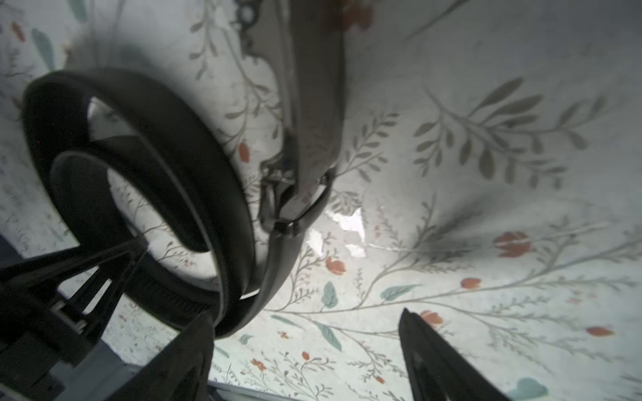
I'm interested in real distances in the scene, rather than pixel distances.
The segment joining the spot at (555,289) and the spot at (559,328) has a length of 22 mm.
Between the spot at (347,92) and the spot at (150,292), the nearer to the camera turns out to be the spot at (347,92).
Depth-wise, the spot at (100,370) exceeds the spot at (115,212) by 312 mm.
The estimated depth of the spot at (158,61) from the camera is 123 mm.
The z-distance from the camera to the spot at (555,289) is 94 mm.
